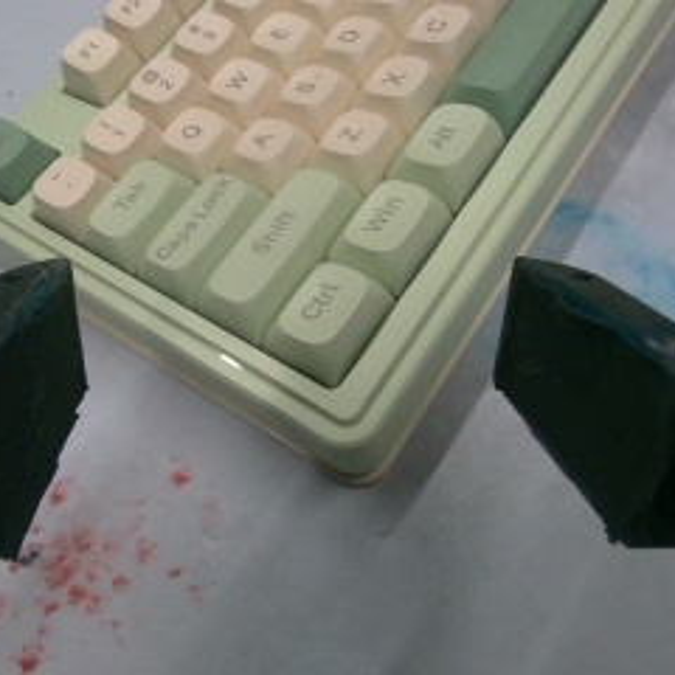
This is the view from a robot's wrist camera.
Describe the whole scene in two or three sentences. A pale green keyboard with cream and green keys sits at an angle on a whitish surface, with one corner pointing toward the camera. The surface has red spots at the lower left and a blue smudge on the right. Two dark gripper jaws stick in from the left and right edges of the view.
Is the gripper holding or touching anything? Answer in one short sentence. No, the gripper's jaws are open and nothing is held between them.
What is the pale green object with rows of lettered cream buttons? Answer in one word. Keyboard
